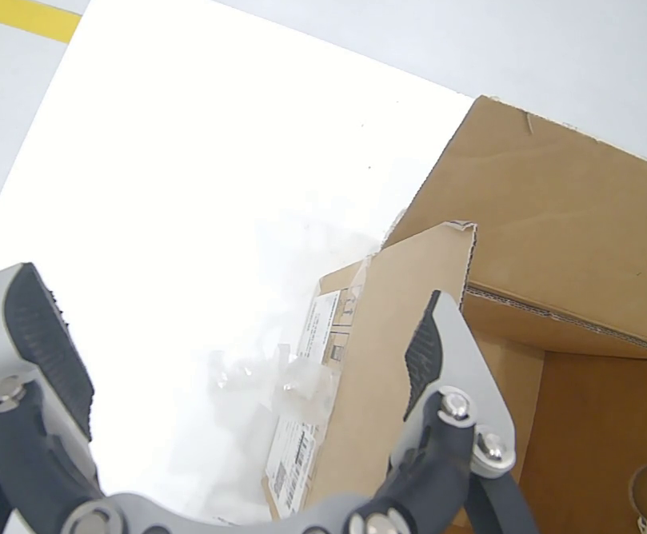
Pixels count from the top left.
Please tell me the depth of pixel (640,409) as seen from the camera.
390 millimetres.

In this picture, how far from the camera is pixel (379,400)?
204 millimetres.

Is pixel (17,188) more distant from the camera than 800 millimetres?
No.

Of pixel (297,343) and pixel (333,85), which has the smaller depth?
Pixel (297,343).

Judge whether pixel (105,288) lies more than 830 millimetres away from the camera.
No.

